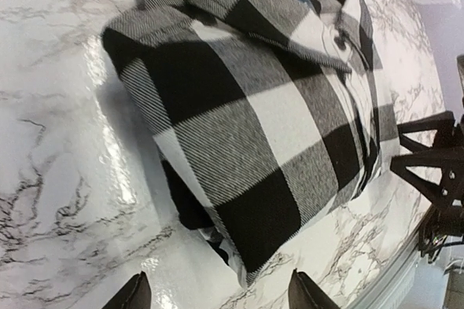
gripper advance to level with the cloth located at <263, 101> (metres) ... 0.057
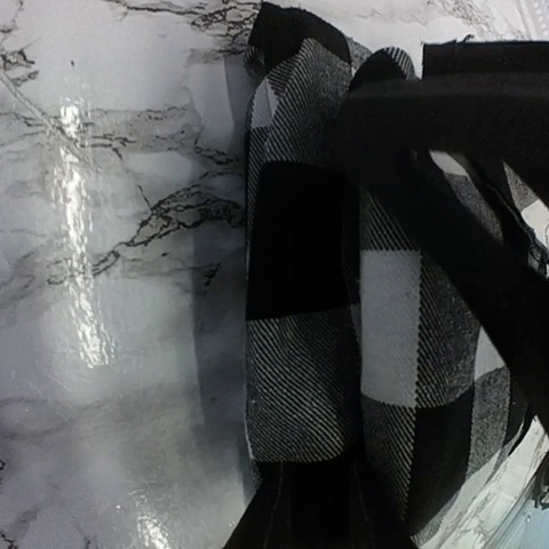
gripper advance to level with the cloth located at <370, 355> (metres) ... 0.009
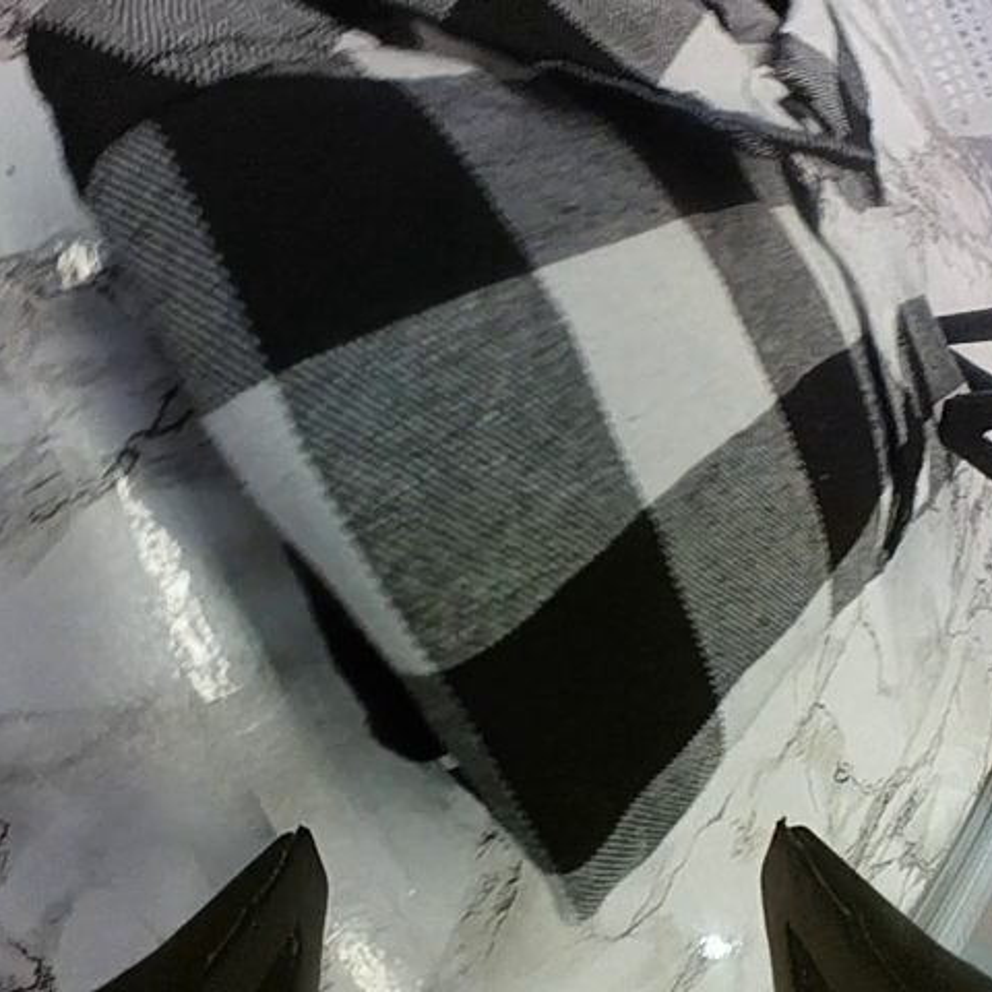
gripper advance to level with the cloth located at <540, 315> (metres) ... 0.029
